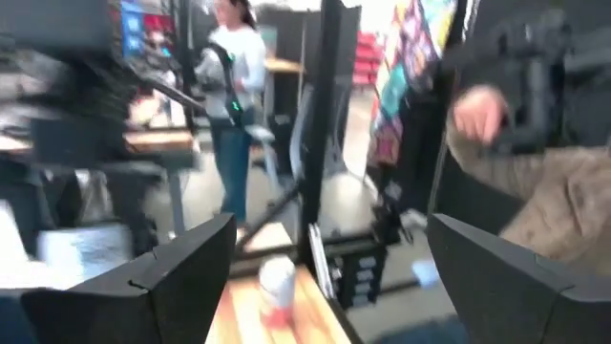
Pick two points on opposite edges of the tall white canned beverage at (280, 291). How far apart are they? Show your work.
Actual size ≈ 6.2 cm
Endpoints: (260, 291), (294, 291)
Size in pixels = 294 - 260 = 34 px
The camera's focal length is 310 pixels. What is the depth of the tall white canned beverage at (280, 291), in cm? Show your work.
Distance = focal length · actual size / size in pixels = 310 · 6.2 / 34 = 56.5 cm
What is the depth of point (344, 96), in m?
2.004
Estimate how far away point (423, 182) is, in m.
2.548
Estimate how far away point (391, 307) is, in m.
1.734
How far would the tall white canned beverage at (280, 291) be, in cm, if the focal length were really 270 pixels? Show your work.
Distance = focal length · actual size / size in pixels = 270 · 6.2 / 34 = 49.2 cm
